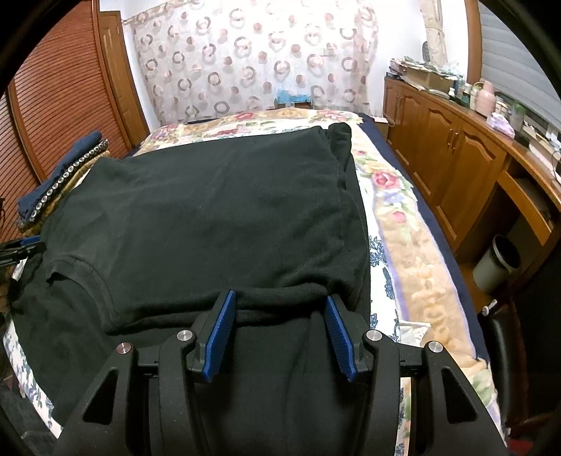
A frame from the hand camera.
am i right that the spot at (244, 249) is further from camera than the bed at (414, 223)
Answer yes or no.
No

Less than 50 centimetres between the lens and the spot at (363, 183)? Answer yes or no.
No

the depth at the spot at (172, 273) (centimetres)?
Its depth is about 14.4 centimetres.

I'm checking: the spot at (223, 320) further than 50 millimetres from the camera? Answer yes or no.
Yes

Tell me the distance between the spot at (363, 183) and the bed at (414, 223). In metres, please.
Roughly 0.212 metres.

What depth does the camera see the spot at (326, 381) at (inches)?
That's 3.4 inches.

